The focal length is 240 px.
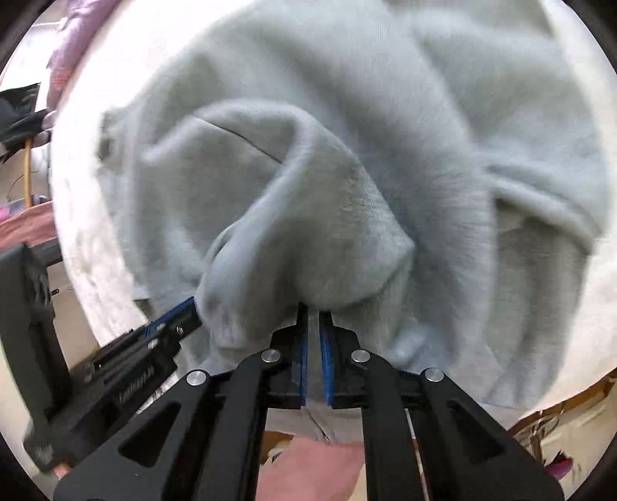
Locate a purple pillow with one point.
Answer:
(73, 42)

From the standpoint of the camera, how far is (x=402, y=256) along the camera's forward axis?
0.329 ft

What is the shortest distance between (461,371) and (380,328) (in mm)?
67

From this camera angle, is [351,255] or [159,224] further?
[159,224]

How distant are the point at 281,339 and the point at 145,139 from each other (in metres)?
0.167

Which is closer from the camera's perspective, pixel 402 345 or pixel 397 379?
pixel 397 379

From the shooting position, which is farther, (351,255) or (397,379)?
(351,255)

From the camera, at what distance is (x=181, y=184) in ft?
0.425

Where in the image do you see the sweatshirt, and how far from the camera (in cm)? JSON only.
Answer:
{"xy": [347, 192], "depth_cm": 9.3}

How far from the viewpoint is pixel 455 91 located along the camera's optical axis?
0.080 m

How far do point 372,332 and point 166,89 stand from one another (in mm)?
204

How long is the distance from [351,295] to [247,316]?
0.048 m

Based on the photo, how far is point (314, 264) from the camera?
10.3cm

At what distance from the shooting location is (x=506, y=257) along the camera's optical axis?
0.095 m

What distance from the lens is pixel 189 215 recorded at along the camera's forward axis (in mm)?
142

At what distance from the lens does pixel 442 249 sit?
0.099 m

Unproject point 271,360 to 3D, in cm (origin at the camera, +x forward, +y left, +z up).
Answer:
(7.5, 1.3, -3.7)

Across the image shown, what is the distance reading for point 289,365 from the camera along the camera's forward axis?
7.6cm

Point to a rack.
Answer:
(19,115)

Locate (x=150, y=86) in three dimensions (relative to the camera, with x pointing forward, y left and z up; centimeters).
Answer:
(11.8, 12.0, 12.5)
